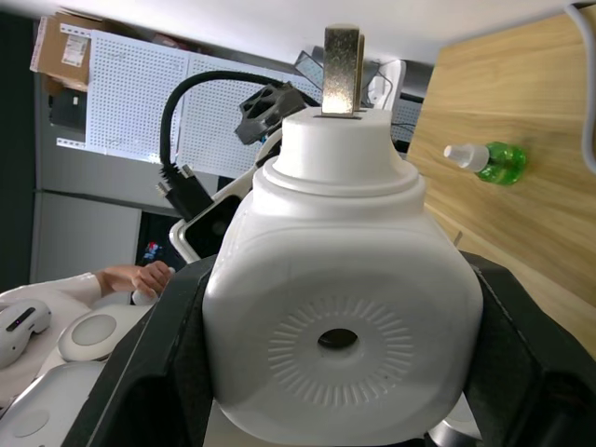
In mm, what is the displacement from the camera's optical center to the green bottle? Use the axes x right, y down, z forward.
(217, -70, 389)
